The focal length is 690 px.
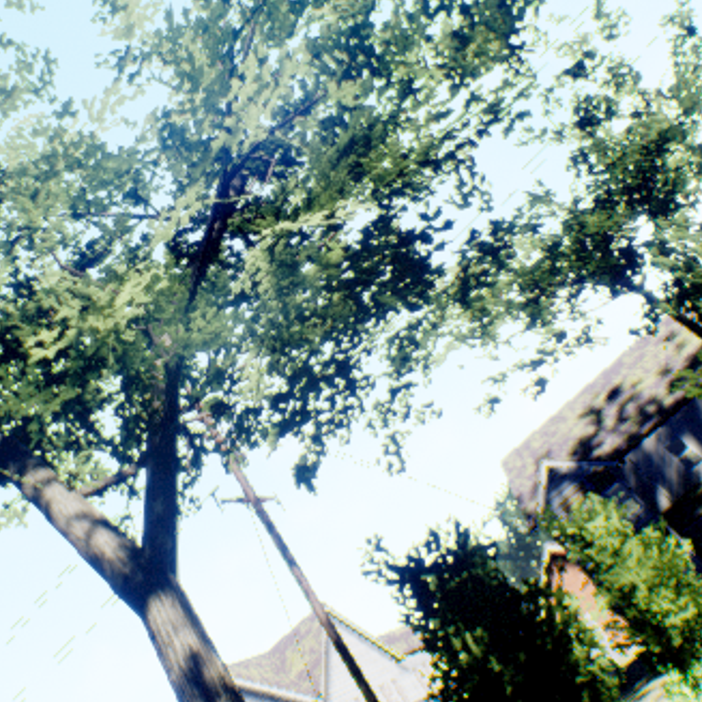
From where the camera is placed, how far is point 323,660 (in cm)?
4296

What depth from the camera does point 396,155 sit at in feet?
20.7

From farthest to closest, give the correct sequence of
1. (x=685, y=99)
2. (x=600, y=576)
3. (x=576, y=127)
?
(x=576, y=127), (x=685, y=99), (x=600, y=576)

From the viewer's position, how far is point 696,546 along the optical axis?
37.4m

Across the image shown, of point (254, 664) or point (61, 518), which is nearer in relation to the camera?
point (61, 518)

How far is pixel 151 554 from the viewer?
19.7 ft

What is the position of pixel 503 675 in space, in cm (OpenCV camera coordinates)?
(215, 482, 1215)

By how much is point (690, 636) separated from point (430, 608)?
1139 centimetres

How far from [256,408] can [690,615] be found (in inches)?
592

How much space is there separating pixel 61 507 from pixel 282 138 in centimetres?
434

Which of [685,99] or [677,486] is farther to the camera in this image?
[677,486]

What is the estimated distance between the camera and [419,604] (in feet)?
43.5

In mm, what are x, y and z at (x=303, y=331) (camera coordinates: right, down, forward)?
(-435, -192, 5854)

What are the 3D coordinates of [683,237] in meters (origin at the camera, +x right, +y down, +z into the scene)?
(5.13, -1.93, 11.87)

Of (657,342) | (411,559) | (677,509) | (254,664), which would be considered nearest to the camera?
(411,559)

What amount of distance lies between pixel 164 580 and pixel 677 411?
3629 cm

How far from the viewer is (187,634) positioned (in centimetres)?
560

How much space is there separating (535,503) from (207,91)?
122 feet

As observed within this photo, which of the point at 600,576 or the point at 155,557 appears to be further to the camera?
the point at 600,576

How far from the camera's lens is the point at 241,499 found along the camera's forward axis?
15.4 m

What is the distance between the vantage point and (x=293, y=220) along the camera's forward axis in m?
7.23

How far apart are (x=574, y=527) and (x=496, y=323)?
14486mm

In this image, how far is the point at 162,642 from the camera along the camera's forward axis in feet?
18.4
